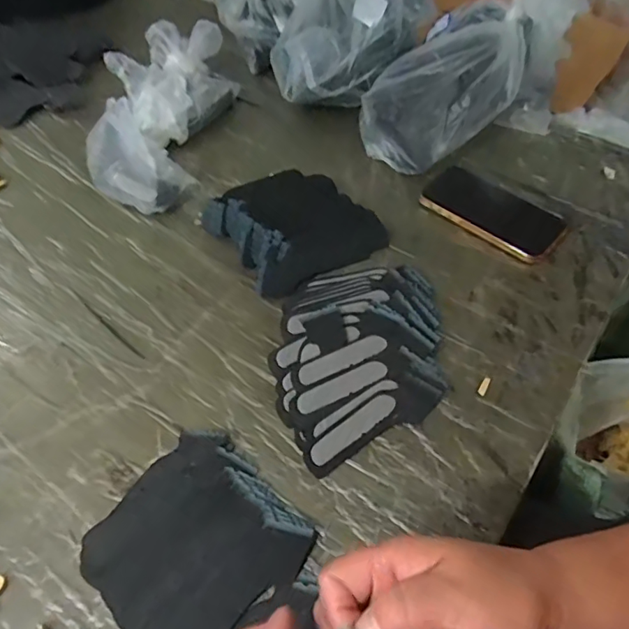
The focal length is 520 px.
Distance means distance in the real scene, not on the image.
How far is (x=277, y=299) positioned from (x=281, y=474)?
170mm

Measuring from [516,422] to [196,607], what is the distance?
270mm

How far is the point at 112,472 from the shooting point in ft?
1.292

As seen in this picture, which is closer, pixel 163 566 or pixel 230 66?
pixel 163 566

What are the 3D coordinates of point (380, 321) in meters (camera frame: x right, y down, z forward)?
(0.057, 0.006, 0.448)

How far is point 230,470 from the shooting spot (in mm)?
384

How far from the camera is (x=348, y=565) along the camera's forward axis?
0.267 m

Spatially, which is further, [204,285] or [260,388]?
[204,285]

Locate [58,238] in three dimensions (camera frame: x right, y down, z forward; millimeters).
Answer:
(-272, -81, 547)

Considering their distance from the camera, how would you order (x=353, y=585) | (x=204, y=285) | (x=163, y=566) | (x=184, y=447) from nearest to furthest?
(x=353, y=585)
(x=163, y=566)
(x=184, y=447)
(x=204, y=285)

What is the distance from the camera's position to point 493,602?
0.785 feet

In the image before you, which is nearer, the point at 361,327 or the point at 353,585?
the point at 353,585

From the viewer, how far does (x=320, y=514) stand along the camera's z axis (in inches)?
14.66

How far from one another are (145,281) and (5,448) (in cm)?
19.0

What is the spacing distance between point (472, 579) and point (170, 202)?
1.522 feet

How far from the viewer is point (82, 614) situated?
336mm

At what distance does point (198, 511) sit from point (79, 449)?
0.116 metres

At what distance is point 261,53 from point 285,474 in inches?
22.32

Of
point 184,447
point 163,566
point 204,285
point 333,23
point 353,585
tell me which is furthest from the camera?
point 333,23

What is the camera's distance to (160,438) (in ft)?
1.347

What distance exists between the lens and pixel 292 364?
42.8cm

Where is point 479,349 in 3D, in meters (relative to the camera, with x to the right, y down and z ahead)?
(0.144, 0.030, 0.451)

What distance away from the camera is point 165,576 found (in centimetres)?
34.0
